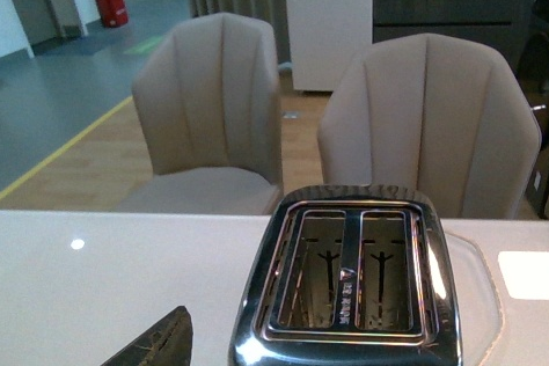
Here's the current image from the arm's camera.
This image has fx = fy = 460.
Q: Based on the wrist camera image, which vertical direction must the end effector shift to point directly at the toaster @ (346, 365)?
down

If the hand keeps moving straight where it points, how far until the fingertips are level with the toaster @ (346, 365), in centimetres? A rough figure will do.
13cm

